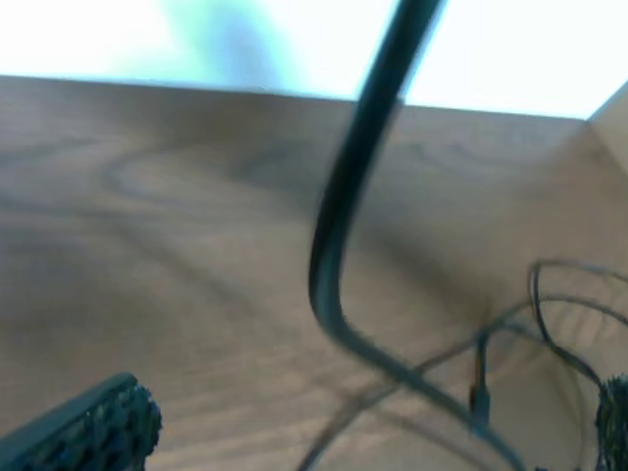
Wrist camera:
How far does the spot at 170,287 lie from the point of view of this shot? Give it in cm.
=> Somewhere near 37.3 centimetres.
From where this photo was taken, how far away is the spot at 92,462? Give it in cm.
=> 8.9 centimetres or so.
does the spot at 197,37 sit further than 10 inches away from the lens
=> Yep
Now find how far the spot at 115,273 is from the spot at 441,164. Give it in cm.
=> Just about 38.2 centimetres.
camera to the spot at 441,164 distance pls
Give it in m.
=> Somewhere near 0.595 metres.
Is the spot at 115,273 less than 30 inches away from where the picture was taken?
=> Yep
